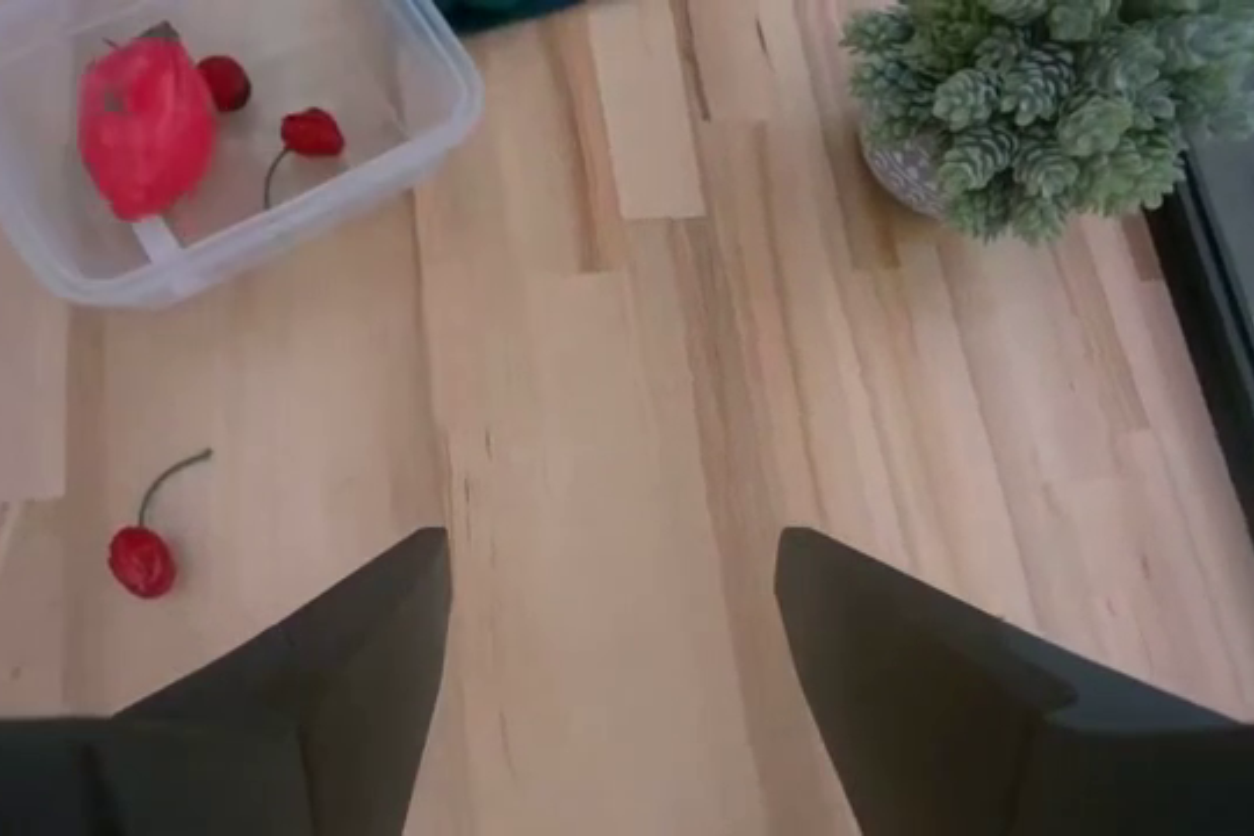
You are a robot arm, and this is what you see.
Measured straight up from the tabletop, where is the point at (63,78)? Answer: About 28 millimeters
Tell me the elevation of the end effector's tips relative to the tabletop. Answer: About 199 millimeters
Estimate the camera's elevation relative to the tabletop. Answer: About 306 millimeters
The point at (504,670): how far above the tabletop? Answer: About 0 millimeters
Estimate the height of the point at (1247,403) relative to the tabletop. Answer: About 16 millimeters
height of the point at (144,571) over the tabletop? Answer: About 21 millimeters
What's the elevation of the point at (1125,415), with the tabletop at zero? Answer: About 0 millimeters
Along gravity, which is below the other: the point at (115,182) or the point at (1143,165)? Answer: The point at (115,182)
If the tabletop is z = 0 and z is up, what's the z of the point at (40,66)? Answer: About 37 millimeters
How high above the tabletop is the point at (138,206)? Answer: About 36 millimeters
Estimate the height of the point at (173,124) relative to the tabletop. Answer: About 49 millimeters
